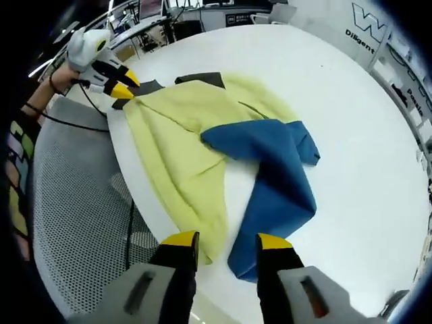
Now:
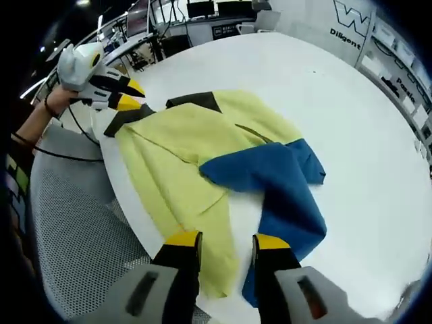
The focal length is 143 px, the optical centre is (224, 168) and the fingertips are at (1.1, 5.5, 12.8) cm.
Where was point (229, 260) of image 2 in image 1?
[219, 224]
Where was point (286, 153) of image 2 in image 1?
[283, 130]
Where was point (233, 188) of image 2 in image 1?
[230, 155]
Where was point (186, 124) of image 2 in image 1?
[192, 98]
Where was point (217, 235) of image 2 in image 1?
[209, 198]
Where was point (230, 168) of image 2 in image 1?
[229, 136]
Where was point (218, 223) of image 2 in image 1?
[212, 186]
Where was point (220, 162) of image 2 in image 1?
[220, 130]
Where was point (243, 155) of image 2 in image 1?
[242, 126]
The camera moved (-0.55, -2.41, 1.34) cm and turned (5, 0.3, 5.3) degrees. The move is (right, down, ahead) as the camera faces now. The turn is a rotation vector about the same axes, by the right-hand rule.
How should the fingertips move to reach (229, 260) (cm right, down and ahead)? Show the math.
Match in image 1: (219, 224)
Lens distortion: too large to triangulate
Depth ≈ 13.7 cm
Right of the camera ≈ 0.6 cm
Down from the camera ≈ 10.3 cm
Offset = (right, down, depth) − fingertips = (0.6, 10.3, 13.7) − (1.1, 5.5, 12.8) = (-0.5, 4.8, 0.9) cm
Would the fingertips close on that exact spot? no
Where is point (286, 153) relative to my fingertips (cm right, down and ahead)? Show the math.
Match in image 1: (283, 130)
Lens distortion: too large to triangulate
Depth ≈ 13.7 cm
Right of the camera ≈ 6.4 cm
Down from the camera ≈ -1.6 cm
Offset = (right, down, depth) − fingertips = (6.4, -1.6, 13.7) − (1.1, 5.5, 12.8) = (5.3, -7.1, 0.9) cm
Would the fingertips close on that exact spot? no
